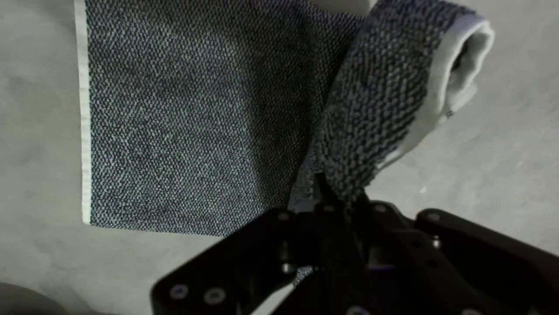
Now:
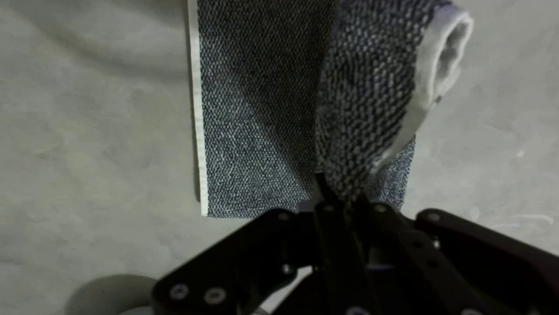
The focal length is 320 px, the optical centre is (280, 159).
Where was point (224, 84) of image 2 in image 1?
[116, 84]
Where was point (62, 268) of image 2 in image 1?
out of view
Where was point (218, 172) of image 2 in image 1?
[106, 177]
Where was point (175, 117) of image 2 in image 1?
[59, 113]
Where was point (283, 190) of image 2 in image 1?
[181, 204]
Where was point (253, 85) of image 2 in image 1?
[149, 89]
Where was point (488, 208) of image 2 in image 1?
hidden
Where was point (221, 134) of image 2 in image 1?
[112, 137]
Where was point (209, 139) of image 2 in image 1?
[97, 141]
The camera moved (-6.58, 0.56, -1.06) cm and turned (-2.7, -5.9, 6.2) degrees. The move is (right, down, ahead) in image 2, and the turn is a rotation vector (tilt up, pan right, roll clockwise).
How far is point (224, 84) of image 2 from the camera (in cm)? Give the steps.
In image 1: (116, 84)
Lens distortion: small
Corrected for the turn = (116, 84) rotated by (2.7, 5.9, -6.2) degrees = (147, 88)
Parallax in x = 147 - 224 = -77 px
Pixels from centre = 147 - 280 = -133 px
Depth = (focal length * move right - pixels from centre * move ahead) / parallax = (320 * (-6.58) - (-133) * (-1.06)) / (-77) = (-2105.6 - 140.98) / (-77) = -2246.58 / (-77) = 29.2 cm
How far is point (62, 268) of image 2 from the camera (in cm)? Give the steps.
In image 1: out of view, so can't triangulate
Estimated depth ~ 37.3 cm
